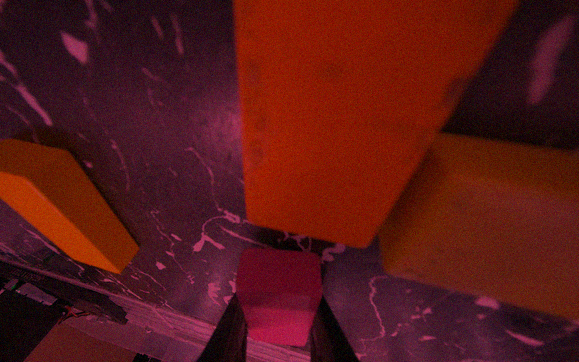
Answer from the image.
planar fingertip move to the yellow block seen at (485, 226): right by 0.034 m, up by 0.067 m
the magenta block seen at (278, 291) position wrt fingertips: left by 0.001 m, up by 0.027 m, back by 0.017 m
